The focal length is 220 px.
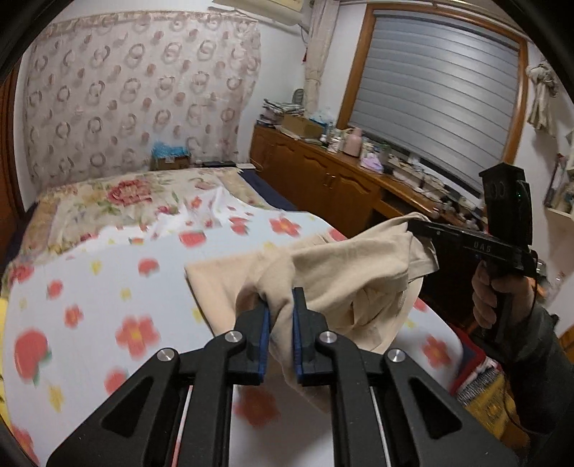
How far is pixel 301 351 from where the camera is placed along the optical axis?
0.235ft

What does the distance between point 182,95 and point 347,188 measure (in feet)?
5.09

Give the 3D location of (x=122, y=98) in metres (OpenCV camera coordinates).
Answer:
(-1.254, -1.125, 1.132)

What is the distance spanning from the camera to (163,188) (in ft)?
3.34

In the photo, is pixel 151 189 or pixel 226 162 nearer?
pixel 151 189

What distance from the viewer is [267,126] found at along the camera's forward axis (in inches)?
75.80

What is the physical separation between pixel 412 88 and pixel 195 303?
1.87 meters

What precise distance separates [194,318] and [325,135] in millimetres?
1803

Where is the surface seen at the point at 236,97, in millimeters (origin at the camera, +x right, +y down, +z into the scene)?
(-414, -1324, 1696)

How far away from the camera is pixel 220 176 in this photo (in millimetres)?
1290

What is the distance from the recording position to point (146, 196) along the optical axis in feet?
3.01

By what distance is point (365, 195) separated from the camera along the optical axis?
1287 millimetres

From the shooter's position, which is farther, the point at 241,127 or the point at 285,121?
the point at 241,127

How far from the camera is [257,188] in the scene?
4.095 feet

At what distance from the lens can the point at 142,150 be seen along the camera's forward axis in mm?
1505

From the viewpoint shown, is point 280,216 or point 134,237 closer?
point 280,216

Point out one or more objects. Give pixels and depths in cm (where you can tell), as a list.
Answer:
- beige garment (344,280)
- white flower-printed blanket (107,287): 22.4 cm

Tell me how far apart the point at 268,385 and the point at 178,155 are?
1.86 metres
